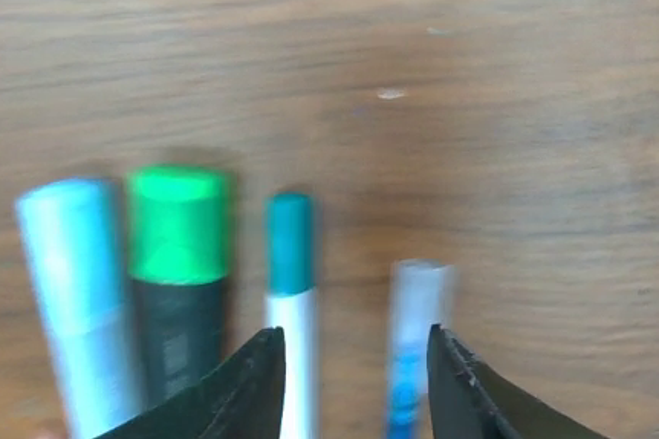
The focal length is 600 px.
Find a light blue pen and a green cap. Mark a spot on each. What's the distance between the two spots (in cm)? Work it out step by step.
Light blue pen: at (66, 219), depth ~ 17.4 cm
Green cap: at (179, 204), depth ~ 17.2 cm
Difference across the image ~ 3.4 cm
Depth difference = 17.4 - 17.2 = 0.2 cm
Distance = sqrt(difference across the image**2 + depth difference**2) = sqrt(3.4**2 + 0.2**2) = 3.4 cm
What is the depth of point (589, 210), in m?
0.18
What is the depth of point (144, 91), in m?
0.18
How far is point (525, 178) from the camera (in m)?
0.18
